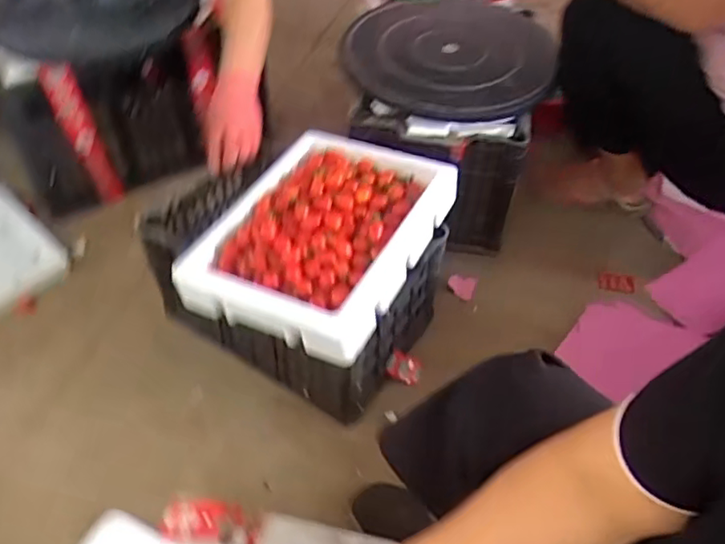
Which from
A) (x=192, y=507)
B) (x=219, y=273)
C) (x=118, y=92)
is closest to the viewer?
(x=192, y=507)

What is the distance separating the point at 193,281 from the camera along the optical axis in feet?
2.570

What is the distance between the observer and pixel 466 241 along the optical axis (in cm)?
119.2

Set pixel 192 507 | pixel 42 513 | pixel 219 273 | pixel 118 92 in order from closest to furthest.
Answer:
1. pixel 192 507
2. pixel 219 273
3. pixel 42 513
4. pixel 118 92

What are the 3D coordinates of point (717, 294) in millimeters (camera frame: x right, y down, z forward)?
(581, 36, 1016)

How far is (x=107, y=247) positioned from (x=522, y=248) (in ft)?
2.483

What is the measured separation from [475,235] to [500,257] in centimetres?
6.5

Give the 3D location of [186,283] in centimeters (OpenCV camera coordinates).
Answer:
(-22.4, 1.5, 79.1)

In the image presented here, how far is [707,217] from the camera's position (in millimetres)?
1087

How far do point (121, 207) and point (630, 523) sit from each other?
38.16 inches

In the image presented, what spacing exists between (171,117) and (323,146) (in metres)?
0.373

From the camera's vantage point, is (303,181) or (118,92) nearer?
(303,181)

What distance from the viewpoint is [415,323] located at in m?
1.033

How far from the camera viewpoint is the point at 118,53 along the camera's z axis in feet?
3.386

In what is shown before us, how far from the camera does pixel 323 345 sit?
72.7cm

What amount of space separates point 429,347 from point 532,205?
14.33 inches

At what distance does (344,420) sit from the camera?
942 millimetres

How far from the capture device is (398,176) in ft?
3.023

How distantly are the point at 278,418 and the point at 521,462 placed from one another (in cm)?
55.5

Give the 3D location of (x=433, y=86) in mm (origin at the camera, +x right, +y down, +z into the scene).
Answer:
(116, -302, 1011)

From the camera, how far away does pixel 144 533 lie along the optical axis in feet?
1.734

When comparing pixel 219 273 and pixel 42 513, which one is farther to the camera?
pixel 42 513

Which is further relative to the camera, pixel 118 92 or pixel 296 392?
pixel 118 92
